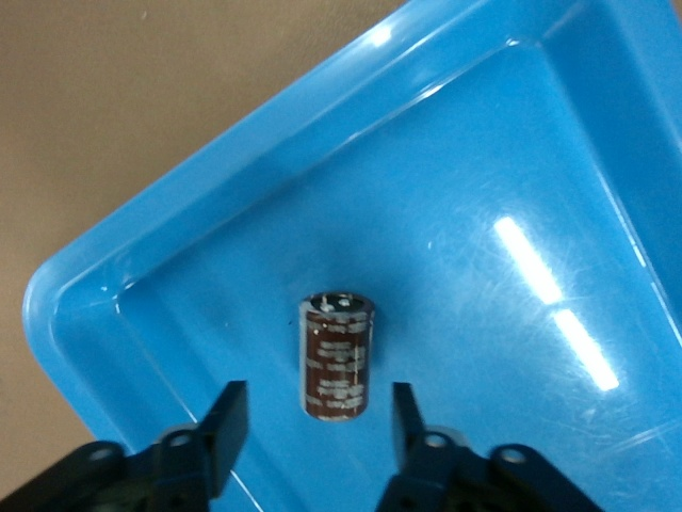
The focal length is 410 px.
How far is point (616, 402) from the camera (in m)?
0.175
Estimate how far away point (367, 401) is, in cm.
16.4
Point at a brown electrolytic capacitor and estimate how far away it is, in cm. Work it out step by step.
Location: (338, 355)
Edge pixels: (337, 292), (337, 420)
Apparent size = 420 − 292 = 128 px
Real size ≈ 4.9 cm
Distance = focal length × real size / apparent size = 410 × 4.9 / 128 = 15.7 cm
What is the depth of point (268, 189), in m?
0.171
